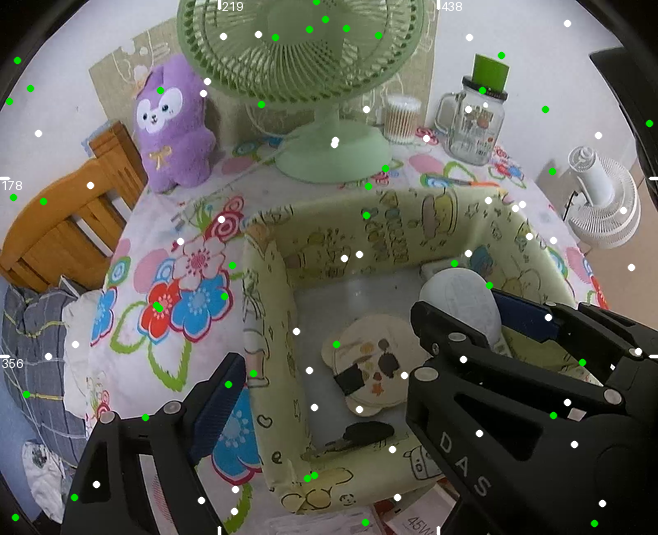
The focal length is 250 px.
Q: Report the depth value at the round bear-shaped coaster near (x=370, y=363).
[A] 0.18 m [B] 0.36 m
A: [A] 0.18 m
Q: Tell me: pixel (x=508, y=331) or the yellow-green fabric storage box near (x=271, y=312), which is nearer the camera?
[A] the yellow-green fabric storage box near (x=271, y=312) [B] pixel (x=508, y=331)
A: [A] the yellow-green fabric storage box near (x=271, y=312)
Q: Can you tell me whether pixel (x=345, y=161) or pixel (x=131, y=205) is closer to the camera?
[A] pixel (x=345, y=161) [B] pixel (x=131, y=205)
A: [A] pixel (x=345, y=161)
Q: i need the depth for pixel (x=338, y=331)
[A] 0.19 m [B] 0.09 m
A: [A] 0.19 m
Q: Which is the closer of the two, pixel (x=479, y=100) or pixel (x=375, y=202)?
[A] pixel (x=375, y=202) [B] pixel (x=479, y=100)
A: [A] pixel (x=375, y=202)
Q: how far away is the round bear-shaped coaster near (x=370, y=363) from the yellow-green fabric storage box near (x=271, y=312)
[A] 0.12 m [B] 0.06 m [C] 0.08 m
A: [C] 0.08 m
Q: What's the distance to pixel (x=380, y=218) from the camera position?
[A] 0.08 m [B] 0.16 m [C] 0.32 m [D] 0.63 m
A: [B] 0.16 m
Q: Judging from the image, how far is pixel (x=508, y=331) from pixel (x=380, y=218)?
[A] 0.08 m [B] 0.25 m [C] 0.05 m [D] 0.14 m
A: [D] 0.14 m
